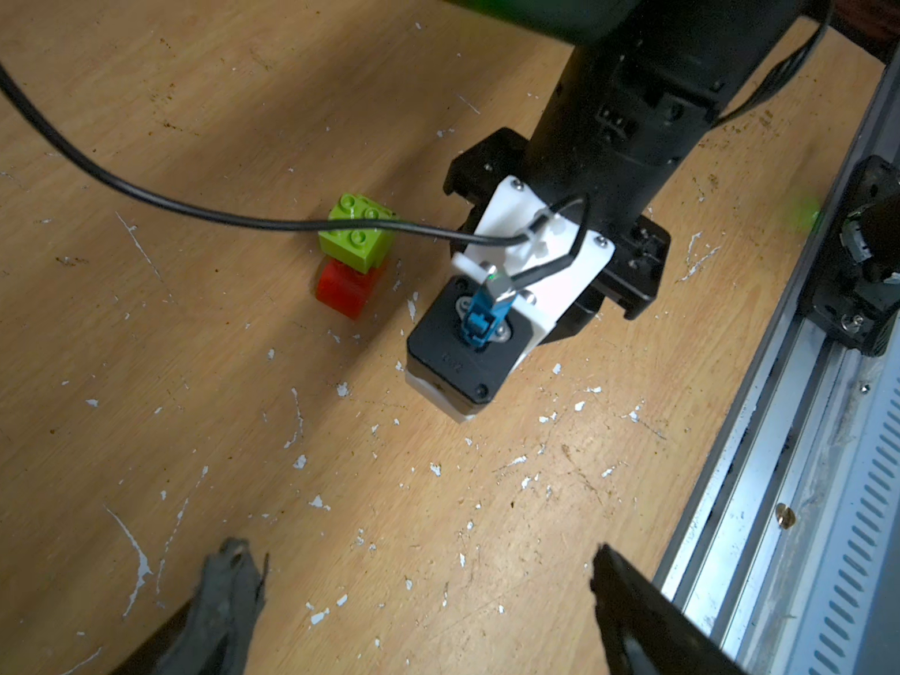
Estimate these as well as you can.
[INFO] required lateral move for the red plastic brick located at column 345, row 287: left
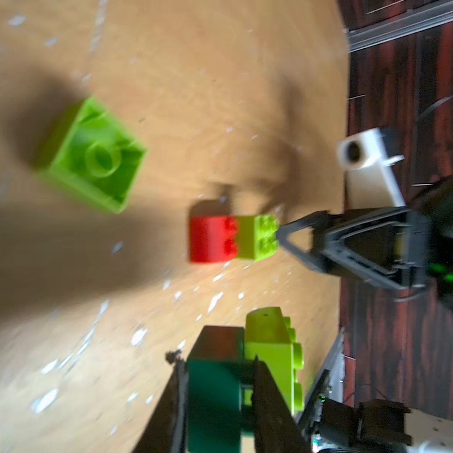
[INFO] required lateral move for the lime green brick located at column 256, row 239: right
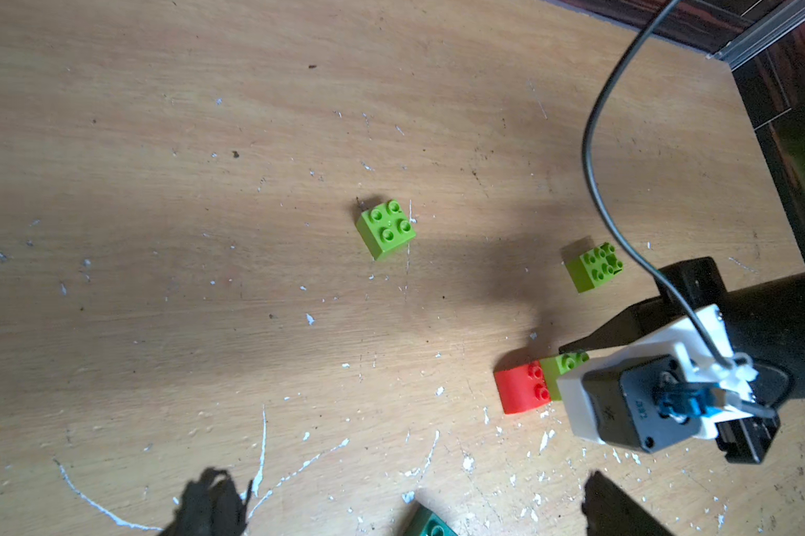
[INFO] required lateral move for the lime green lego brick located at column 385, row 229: left
